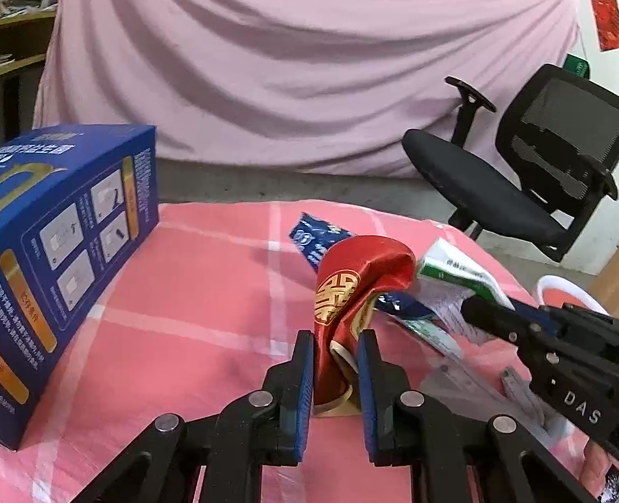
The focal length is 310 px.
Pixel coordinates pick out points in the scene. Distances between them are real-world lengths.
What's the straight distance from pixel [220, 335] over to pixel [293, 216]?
Estimated: 15.2 cm.
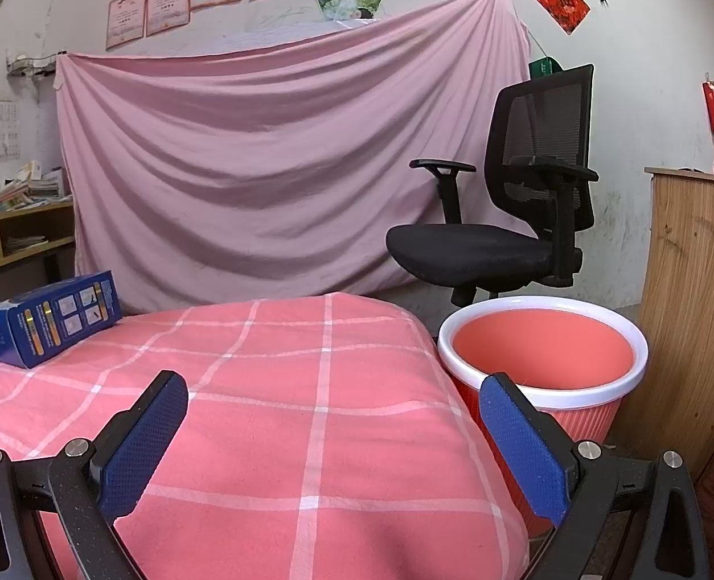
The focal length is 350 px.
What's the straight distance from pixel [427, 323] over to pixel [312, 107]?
Estimated: 92.7 cm.
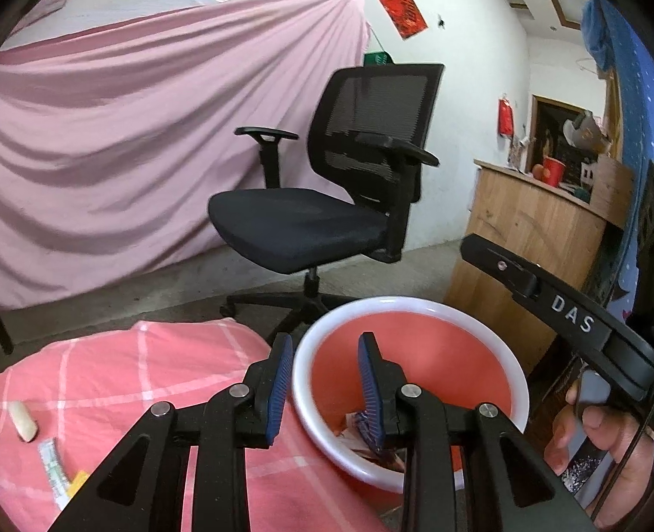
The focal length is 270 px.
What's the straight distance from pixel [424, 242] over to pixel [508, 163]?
Estimated: 173.5 cm.
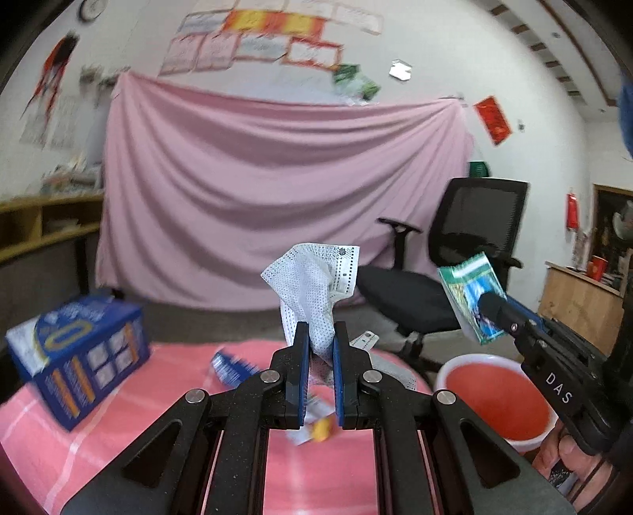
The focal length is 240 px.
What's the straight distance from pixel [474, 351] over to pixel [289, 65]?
Estimated: 199.4 cm.
